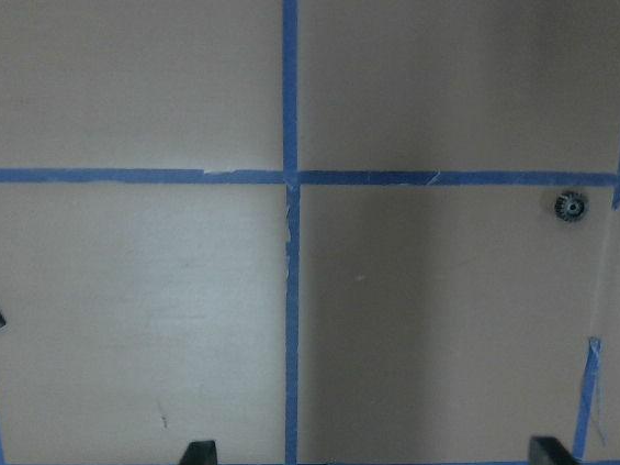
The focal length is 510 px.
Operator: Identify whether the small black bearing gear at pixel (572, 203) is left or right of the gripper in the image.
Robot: Right
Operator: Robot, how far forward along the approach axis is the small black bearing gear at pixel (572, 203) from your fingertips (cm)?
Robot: About 22.7 centimeters
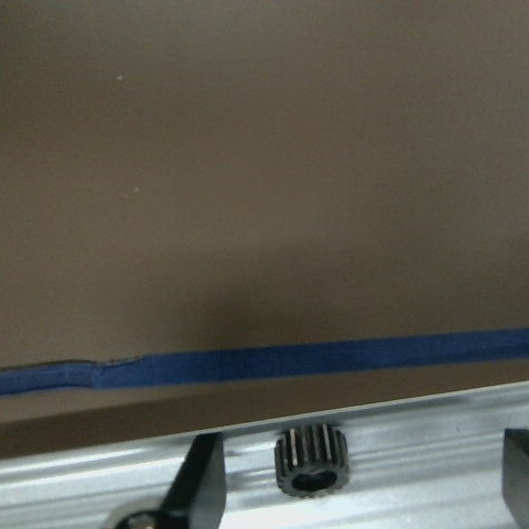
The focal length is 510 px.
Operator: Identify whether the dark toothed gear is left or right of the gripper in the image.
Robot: Left
